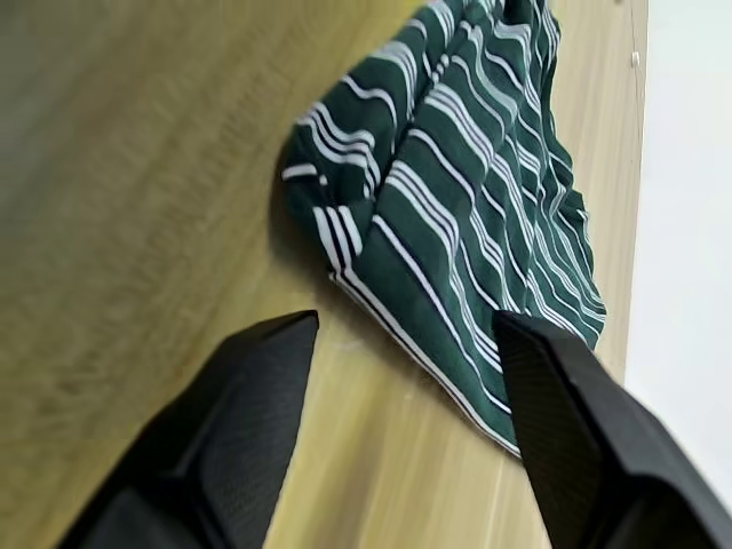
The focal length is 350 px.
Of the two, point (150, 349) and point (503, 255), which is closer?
point (150, 349)

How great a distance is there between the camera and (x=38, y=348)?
0.244ft

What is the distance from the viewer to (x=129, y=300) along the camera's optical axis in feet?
0.284

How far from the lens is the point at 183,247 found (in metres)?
0.095

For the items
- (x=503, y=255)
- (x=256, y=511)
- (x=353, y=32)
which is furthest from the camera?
(x=503, y=255)

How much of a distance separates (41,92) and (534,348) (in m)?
0.119

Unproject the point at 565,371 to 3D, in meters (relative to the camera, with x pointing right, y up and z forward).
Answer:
(0.035, -0.014, 0.063)

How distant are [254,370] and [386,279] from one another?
0.212ft

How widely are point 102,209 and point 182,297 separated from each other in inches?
1.07

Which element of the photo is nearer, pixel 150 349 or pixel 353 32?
pixel 150 349

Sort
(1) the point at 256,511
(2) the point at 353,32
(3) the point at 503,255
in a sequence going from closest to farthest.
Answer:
(1) the point at 256,511
(2) the point at 353,32
(3) the point at 503,255

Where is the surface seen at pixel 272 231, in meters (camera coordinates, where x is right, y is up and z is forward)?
(-0.033, 0.021, 0.112)

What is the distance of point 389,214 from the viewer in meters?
0.120

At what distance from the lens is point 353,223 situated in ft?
0.361

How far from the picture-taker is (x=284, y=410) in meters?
0.082

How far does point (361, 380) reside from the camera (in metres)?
0.142

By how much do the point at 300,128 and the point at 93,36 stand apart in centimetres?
5.3

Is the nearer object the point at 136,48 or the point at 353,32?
the point at 136,48

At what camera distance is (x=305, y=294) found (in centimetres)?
12.2

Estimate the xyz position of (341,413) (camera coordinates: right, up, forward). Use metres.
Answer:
(-0.012, -0.046, 0.134)

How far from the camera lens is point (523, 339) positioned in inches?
3.03

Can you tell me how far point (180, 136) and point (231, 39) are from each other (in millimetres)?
35

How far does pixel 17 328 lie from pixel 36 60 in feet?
0.189
